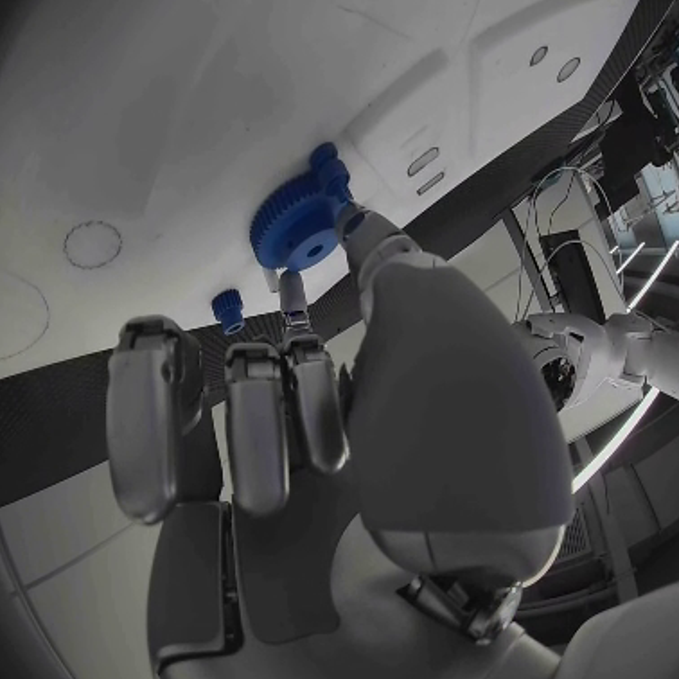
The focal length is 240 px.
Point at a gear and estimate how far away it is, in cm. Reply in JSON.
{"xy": [300, 225], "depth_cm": 12.5}
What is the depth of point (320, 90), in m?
0.074
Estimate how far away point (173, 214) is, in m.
0.081
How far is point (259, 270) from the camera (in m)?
0.170
